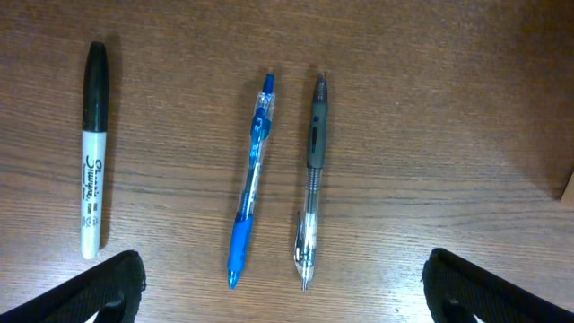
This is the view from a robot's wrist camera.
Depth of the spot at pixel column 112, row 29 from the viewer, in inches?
6.7 in

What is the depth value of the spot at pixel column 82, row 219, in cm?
18.2 cm

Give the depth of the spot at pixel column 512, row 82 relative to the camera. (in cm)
18.3 cm

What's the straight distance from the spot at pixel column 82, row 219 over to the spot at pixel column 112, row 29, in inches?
4.6 in

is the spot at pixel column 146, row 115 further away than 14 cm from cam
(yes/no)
yes

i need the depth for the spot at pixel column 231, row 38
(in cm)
17.3 cm

